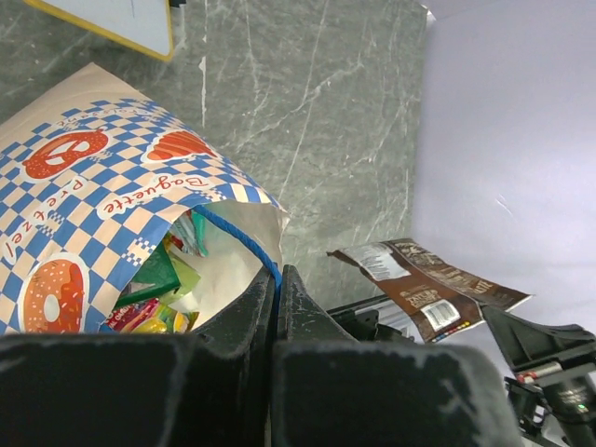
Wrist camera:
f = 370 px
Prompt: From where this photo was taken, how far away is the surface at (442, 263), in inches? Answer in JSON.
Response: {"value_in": 24.4}

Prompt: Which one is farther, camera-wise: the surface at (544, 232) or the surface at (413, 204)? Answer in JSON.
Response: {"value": "surface at (413, 204)"}

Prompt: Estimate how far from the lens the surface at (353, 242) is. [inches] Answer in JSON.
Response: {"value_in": 31.1}

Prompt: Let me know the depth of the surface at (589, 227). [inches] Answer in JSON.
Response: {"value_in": 28.1}

